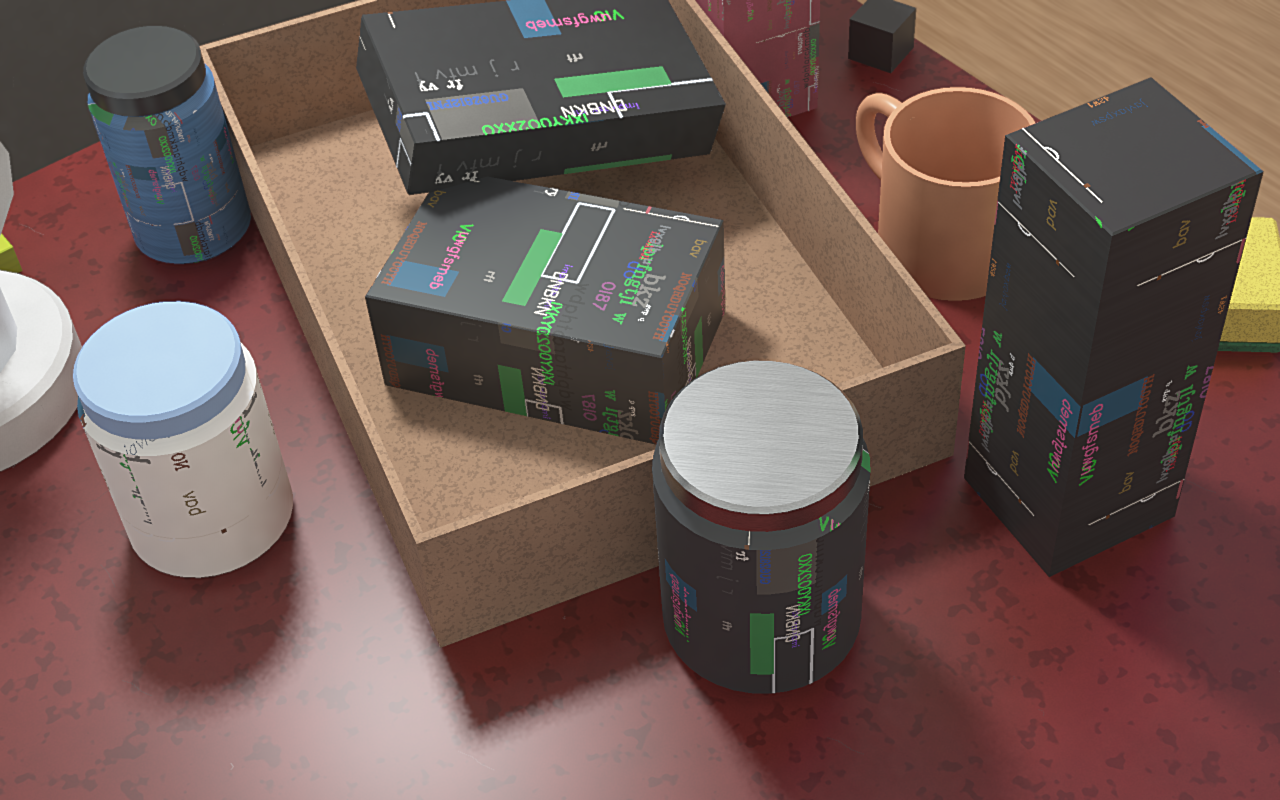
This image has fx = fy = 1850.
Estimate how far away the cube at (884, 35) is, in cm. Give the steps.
Actual size ~ 3.8 cm
Endpoints: (849, 33), (913, 38)
Size in the image = sqrt((913 - 849)**2 + (38 - 33)**2) = 64 px
Distance = focal length * actual size / size in the image = 1850 * 3.8 / 64 = 109.8 cm
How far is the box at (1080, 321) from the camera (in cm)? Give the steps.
Actual size ~ 9.7 cm
Endpoints: (986, 297), (1215, 356)
Size in the image = sqrt((1215 - 986)**2 + (356 - 297)**2) = 236 px
Distance = focal length * actual size / size in the image = 1850 * 9.7 / 236 = 76.0 cm
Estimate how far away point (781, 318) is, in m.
0.946
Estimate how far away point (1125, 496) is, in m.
0.814
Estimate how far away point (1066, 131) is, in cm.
71.7
